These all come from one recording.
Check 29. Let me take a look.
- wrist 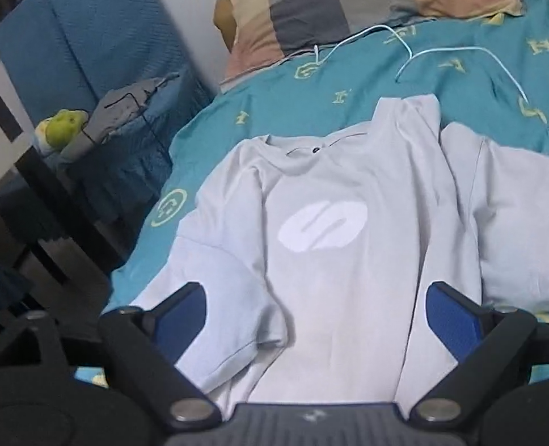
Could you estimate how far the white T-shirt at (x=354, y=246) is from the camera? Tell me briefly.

Estimated at 0.396 meters.

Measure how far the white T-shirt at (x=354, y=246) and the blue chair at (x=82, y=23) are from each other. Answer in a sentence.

I get 1.306 meters.

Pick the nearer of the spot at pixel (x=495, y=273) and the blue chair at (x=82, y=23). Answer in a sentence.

The spot at pixel (x=495, y=273) is nearer.

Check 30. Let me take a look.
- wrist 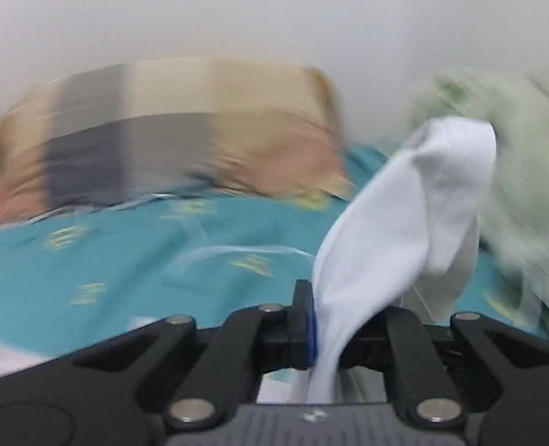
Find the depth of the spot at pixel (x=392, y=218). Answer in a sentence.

It's 0.104 meters away.

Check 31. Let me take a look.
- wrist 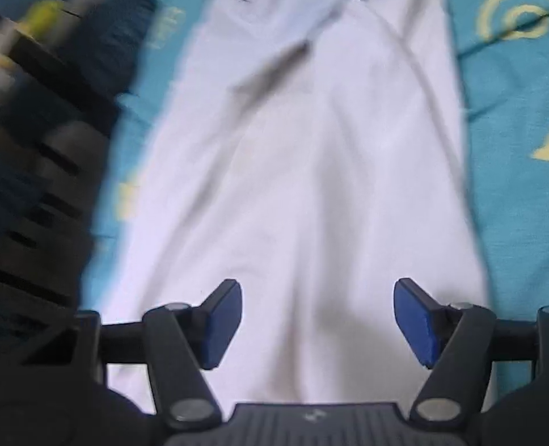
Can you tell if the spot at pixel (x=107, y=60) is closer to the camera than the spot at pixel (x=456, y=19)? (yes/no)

No.

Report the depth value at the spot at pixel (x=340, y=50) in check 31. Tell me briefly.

Approximately 0.289 meters.

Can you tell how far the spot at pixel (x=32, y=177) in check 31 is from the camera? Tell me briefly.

Looks like 1.194 meters.

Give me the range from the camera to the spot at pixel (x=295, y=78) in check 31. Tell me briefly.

0.332 meters.

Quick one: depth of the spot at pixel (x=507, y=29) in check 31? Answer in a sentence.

The spot at pixel (x=507, y=29) in check 31 sits about 0.240 meters away.

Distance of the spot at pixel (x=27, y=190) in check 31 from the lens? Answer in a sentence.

The depth is 1.173 meters.

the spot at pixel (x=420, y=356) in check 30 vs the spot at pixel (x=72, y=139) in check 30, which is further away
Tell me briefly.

The spot at pixel (x=72, y=139) in check 30.

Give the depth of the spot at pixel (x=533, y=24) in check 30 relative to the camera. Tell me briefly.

0.646 meters, roughly.

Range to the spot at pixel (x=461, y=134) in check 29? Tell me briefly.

0.414 meters.

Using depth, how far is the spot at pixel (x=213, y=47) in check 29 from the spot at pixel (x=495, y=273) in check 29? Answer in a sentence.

The distance is about 1.265 meters.

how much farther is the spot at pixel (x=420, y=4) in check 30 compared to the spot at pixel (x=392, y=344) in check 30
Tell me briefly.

0.926 meters, approximately.

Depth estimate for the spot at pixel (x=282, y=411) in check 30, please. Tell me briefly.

Around 0.060 meters.

